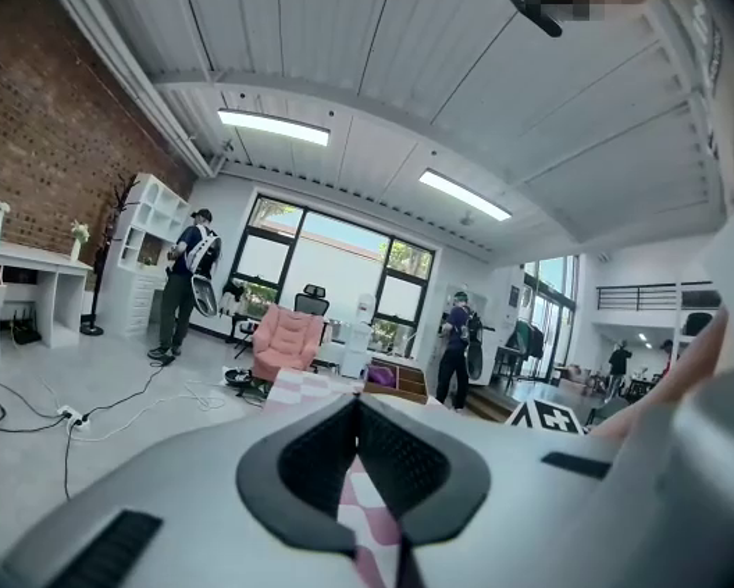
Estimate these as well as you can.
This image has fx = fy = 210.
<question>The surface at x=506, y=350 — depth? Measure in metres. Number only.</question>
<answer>3.85</answer>
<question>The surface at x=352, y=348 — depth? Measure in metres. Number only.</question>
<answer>3.13</answer>
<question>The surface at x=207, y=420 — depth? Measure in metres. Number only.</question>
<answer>1.17</answer>
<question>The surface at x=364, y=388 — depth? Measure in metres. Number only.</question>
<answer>0.58</answer>
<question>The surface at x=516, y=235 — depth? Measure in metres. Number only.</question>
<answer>3.13</answer>
